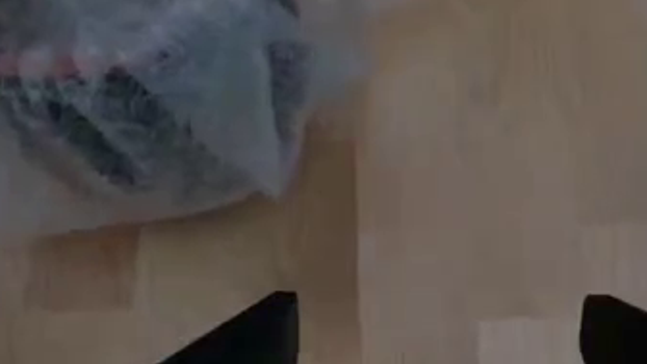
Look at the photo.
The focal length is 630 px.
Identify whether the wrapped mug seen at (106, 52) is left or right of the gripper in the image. Left.
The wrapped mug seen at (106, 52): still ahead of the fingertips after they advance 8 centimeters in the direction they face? No.
